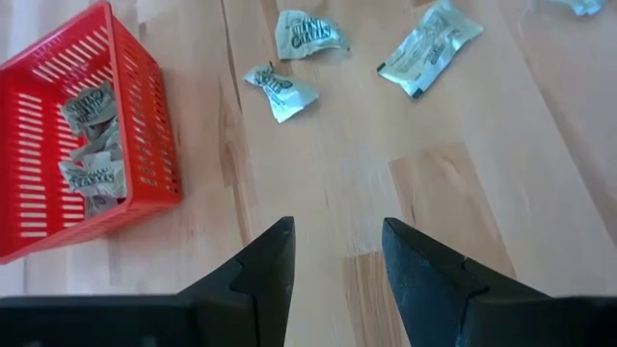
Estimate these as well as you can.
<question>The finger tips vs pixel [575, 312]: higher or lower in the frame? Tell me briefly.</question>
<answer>The finger tips are higher in the frame.</answer>
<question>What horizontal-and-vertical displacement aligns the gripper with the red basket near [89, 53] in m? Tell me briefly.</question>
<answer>Adjust 0.181 meters to the left and 0.063 meters up.</answer>
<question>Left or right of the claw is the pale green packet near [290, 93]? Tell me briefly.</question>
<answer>Easy: left.</answer>
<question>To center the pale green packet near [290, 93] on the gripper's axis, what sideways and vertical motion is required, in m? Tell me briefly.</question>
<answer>Shift 0.024 meters to the left and 0.037 meters up.</answer>
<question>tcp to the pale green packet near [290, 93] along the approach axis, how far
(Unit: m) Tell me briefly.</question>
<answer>Looks like 0.107 meters.</answer>
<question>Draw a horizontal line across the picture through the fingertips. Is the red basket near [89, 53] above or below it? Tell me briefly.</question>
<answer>The red basket near [89, 53] appears above the fingertips in the picture.</answer>
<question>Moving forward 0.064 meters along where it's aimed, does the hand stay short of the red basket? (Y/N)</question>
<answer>Y</answer>
